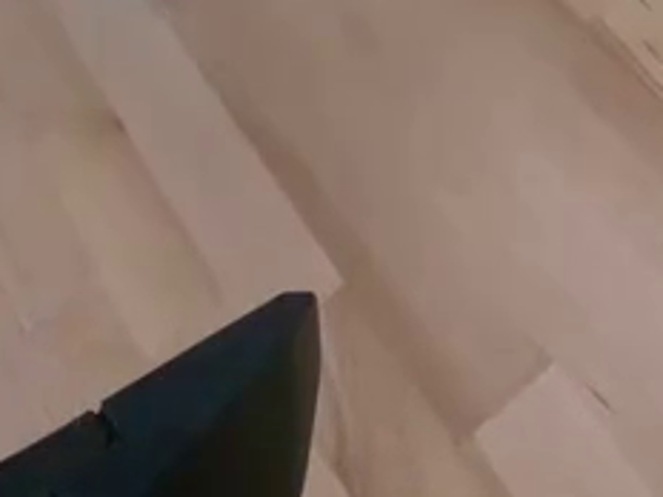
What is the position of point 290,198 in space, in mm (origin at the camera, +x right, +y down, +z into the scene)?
(-16, -21, 396)

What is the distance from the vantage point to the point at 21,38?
493 millimetres

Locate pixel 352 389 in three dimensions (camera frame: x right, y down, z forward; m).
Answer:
(0.010, 0.054, 0.367)

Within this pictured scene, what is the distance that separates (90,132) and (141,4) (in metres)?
0.07

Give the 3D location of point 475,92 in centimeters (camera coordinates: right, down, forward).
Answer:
(5.8, -6.2, 36.3)

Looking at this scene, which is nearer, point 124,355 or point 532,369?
point 532,369

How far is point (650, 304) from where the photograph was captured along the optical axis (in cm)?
31.7

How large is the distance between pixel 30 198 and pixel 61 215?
2.3 cm

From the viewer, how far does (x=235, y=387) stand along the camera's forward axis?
8.2 cm

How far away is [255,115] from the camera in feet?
1.36

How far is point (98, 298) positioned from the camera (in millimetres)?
436

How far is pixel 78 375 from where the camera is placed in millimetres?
434

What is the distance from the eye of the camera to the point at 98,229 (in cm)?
44.4

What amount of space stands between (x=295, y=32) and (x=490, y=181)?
0.387 feet

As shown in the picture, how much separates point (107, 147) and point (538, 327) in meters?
0.23

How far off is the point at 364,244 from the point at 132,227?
117 mm

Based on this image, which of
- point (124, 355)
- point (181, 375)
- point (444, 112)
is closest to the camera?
point (181, 375)

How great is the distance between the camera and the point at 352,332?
0.37m

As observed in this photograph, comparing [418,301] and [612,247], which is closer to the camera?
[612,247]

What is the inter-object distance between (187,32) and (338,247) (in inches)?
5.32

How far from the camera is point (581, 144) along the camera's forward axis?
33.9 cm

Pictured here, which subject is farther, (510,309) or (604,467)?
(510,309)

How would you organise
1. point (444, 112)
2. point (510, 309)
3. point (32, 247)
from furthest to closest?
1. point (32, 247)
2. point (444, 112)
3. point (510, 309)
